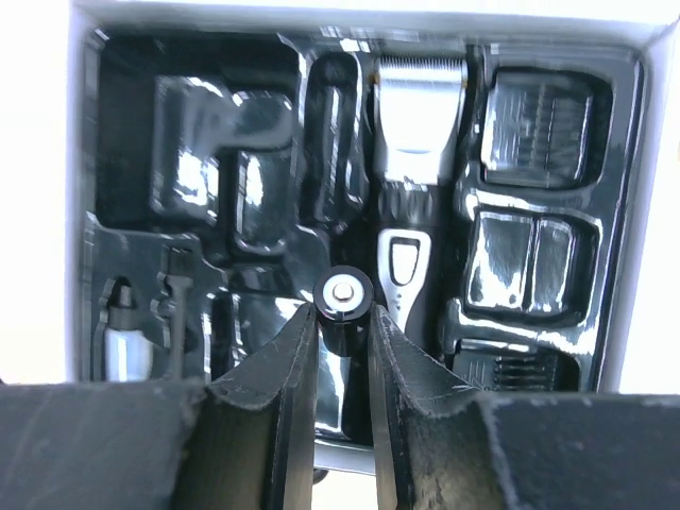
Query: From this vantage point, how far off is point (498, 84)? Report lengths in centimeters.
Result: Roughly 18.3 centimeters
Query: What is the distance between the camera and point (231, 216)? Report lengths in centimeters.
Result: Roughly 23.3 centimeters
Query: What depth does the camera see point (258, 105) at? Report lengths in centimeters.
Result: Roughly 23.2 centimeters
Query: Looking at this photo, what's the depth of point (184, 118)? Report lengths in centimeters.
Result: Roughly 23.9 centimeters
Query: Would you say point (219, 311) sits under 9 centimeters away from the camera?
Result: No
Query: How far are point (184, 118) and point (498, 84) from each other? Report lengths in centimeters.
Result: Roughly 17.0 centimeters
